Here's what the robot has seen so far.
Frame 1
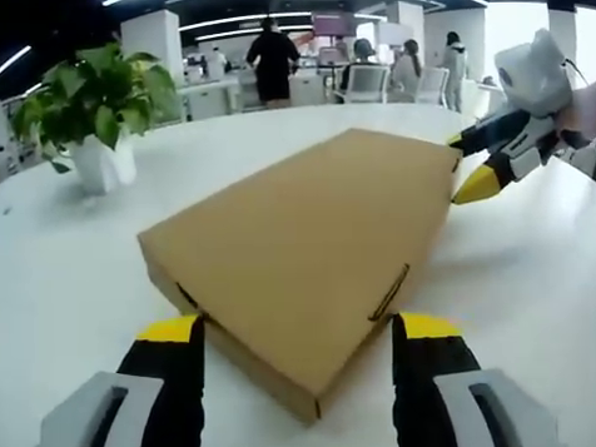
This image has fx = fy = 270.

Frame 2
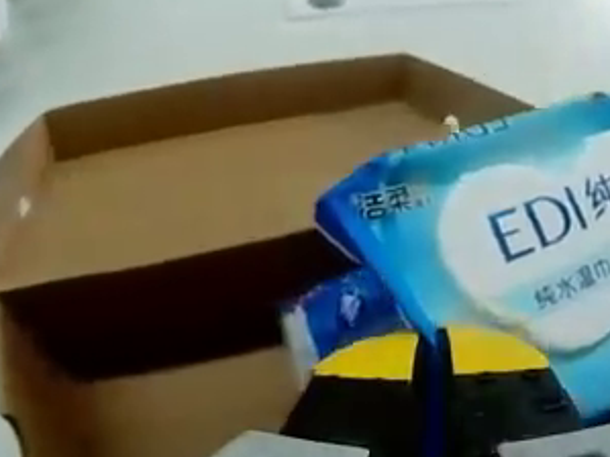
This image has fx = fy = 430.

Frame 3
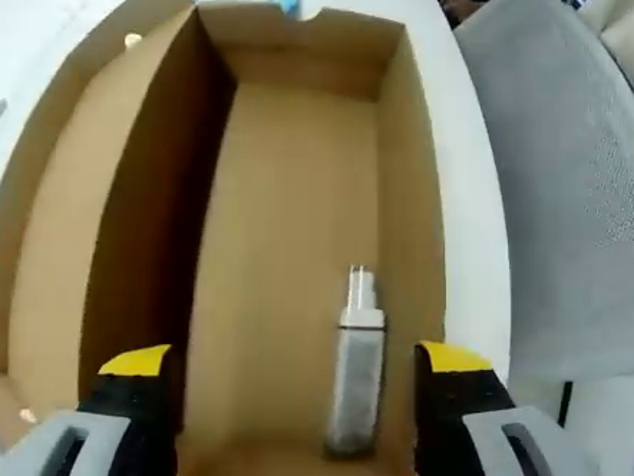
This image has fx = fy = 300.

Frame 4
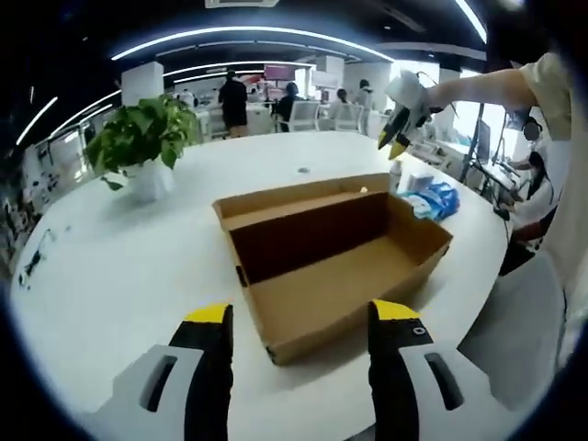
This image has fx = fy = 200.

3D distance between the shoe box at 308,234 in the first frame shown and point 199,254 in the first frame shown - 61 mm.
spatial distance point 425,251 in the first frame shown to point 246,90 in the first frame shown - 3170 mm.
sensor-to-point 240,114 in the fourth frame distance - 2442 mm.
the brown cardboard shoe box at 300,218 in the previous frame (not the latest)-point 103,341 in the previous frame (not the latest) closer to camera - Point 103,341 in the previous frame (not the latest).
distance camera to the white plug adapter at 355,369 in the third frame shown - 163 mm.
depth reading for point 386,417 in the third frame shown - 148 mm.
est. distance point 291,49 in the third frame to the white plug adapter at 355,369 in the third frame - 227 mm.
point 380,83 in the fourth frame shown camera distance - 4254 mm.
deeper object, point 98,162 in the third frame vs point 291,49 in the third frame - Point 291,49 in the third frame.
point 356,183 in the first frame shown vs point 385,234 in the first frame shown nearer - Point 385,234 in the first frame shown.
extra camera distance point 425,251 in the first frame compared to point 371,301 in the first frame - 25 mm.
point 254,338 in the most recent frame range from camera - 202 mm.
